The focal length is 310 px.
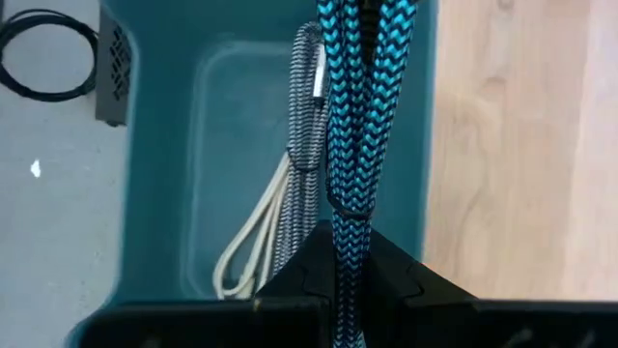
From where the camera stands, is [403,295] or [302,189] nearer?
[403,295]

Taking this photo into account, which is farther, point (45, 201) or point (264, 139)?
point (45, 201)

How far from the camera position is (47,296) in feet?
3.58

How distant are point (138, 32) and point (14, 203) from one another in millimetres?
1364

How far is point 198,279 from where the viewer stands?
0.20 meters

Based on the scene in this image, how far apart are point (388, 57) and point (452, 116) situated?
153 millimetres

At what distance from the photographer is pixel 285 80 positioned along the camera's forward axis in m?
0.20

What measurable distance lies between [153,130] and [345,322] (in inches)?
5.75

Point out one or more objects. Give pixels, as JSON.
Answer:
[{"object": "blue cable", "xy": [352, 106]}]

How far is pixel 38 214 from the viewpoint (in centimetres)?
109.4

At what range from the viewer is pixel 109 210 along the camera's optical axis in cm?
107.4

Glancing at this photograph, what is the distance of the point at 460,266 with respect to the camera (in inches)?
7.73

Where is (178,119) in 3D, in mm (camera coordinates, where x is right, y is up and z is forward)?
(-81, 35, 189)

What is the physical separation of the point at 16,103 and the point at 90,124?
0.29 meters

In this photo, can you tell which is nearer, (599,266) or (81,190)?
(599,266)

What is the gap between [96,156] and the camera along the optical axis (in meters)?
1.08

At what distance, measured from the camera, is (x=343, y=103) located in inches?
2.84

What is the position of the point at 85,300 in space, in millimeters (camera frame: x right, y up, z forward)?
(-792, -430, 1083)
